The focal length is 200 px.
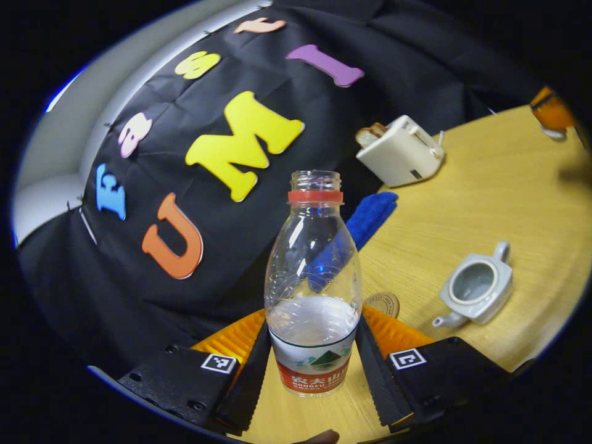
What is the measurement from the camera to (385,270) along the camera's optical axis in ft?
0.999

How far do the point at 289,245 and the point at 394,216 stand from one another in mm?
400

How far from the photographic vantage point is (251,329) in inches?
3.99

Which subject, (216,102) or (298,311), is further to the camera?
(216,102)

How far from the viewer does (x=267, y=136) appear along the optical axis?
0.556 metres

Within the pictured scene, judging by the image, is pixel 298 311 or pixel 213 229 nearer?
pixel 298 311

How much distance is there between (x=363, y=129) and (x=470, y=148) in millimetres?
288

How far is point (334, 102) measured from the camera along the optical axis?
1.680 feet

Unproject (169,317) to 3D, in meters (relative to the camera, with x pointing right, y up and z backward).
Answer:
(-0.530, -0.434, -0.594)

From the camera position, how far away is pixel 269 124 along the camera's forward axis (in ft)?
1.797

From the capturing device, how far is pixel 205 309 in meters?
0.623

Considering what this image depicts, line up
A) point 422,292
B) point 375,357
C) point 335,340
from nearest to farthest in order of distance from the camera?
point 375,357, point 335,340, point 422,292

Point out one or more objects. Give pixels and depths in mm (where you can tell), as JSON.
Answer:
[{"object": "coaster", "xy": [384, 303], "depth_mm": 242}, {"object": "clear water bottle", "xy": [314, 271]}, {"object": "teapot", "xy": [478, 288]}, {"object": "table", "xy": [476, 197], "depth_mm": 215}]

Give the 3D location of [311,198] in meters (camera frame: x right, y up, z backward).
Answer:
(0.007, 0.013, -0.096)

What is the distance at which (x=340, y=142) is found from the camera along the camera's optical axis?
1.799 ft

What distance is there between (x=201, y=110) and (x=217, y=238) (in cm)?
53.3

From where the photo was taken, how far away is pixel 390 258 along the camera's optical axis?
31.9 cm

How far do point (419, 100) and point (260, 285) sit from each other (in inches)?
36.01
